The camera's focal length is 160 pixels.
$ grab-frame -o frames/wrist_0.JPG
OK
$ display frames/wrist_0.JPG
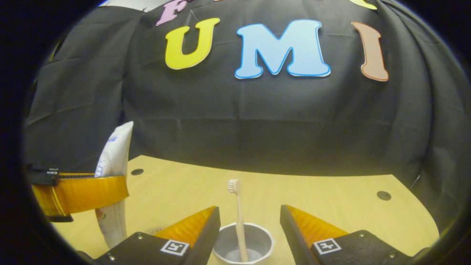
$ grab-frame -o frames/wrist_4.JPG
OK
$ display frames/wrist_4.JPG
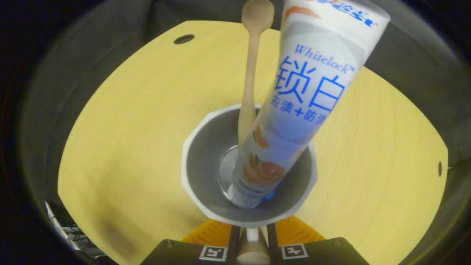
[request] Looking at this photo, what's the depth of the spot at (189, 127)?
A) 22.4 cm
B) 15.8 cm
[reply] A
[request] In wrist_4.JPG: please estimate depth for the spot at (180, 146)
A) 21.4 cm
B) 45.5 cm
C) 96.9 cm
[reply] A
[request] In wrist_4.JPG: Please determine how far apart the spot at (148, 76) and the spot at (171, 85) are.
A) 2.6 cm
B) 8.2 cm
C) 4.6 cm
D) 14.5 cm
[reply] B
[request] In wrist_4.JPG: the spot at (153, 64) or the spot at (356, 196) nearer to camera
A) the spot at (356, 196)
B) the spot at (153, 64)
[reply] A
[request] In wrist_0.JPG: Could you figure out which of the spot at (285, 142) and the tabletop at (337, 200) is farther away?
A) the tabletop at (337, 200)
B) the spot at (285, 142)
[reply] B
